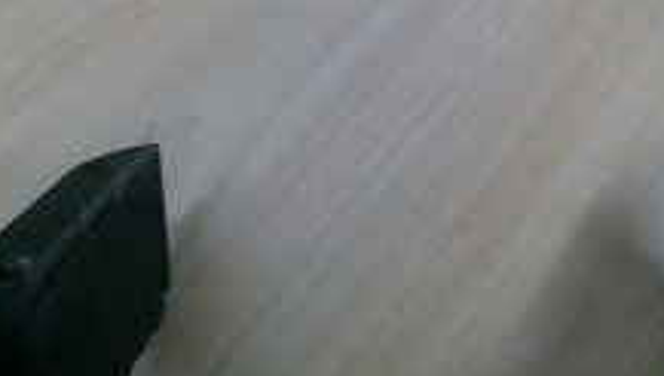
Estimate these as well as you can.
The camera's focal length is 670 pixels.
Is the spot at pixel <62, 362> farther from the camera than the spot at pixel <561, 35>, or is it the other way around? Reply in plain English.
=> The spot at pixel <561, 35> is deeper.
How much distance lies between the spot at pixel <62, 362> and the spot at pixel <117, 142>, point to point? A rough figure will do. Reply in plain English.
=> It comes to 54mm.
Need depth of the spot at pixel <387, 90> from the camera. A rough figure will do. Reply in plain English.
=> Somewhere near 114mm.
